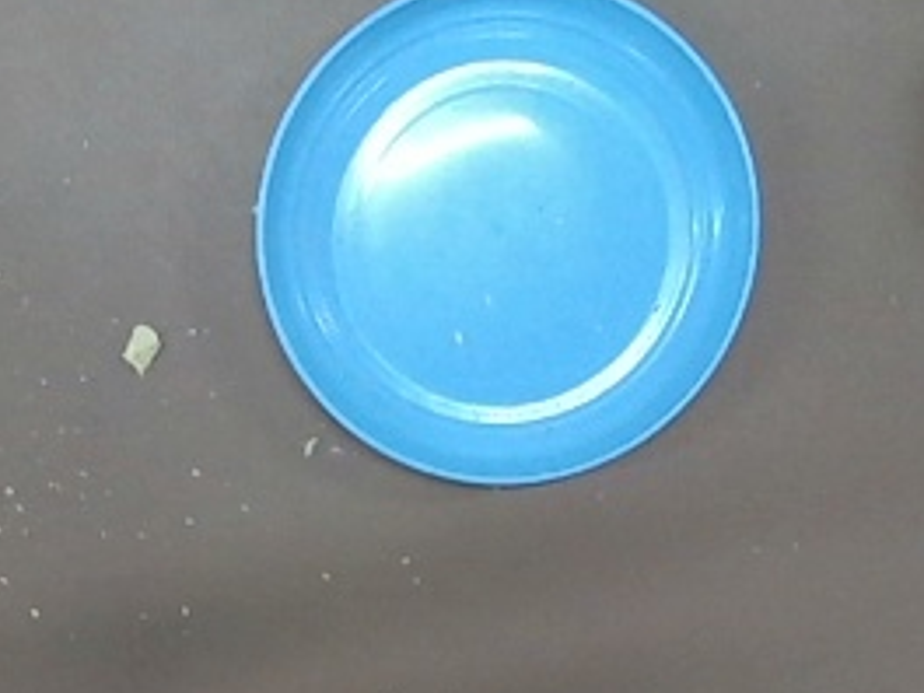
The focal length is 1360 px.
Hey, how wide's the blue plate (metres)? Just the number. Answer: 0.199
